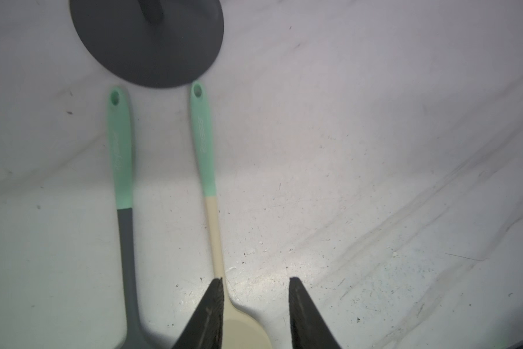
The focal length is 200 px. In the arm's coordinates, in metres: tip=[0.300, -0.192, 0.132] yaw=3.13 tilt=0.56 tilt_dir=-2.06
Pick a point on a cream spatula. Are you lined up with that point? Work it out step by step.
Cream spatula: at (212, 236)
Where the gripper would land: (223, 229)
Gap right in the picture ≈ -0.011 m
Gap up in the picture ≈ -0.006 m
Picture right, in the arm's axes = (cos(yaw), sin(yaw)) = (cos(3.13), sin(3.13)) = (-1.000, 0.012)
Picture up, in the arm's axes = (-sin(yaw), cos(yaw)) = (-0.012, -1.000)
Move = gap right · picture right + gap up · picture up = -0.011 · (-1.000, 0.012) + (-0.006) · (-0.012, -1.000) = (0.011, 0.006) m
New position = tip + move = (0.300, -0.192) + (0.011, 0.006) = (0.311, -0.186) m
Distance to move = √(0.011² + 0.006²) = 0.013 m
Lined up (within 0.02 m)? 0.013 < 0.02, so yes
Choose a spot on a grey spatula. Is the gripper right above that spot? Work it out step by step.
Grey spatula: at (125, 236)
Where the gripper would land: (223, 229)
Gap right in the picture ≈ -0.091 m
Gap up in the picture ≈ 0.000 m
Picture right, in the arm's axes = (cos(yaw), sin(yaw)) = (cos(3.13), sin(3.13)) = (-1.000, 0.012)
Picture up, in the arm's axes = (-sin(yaw), cos(yaw)) = (-0.012, -1.000)
Move = gap right · picture right + gap up · picture up = -0.091 · (-1.000, 0.012) + 0.000 · (-0.012, -1.000) = (0.091, -0.001) m
New position = tip + move = (0.300, -0.192) + (0.091, -0.001) = (0.391, -0.193) m
Distance to move = √(0.091² + (-0.001)²) = 0.091 m
Lined up (within 0.02 m)? 0.091 ≥ 0.02, so no
